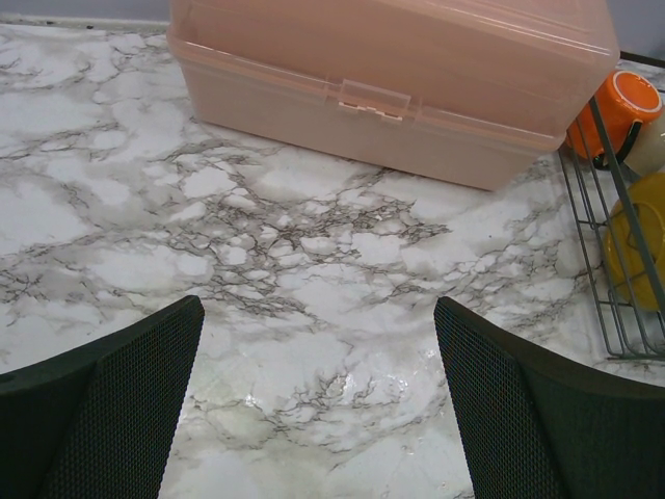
range to point (399,297):
44.5 cm
direct distance point (122,402)–point (55,462):
2.2 cm
depth of point (122,402):
9.4 cm
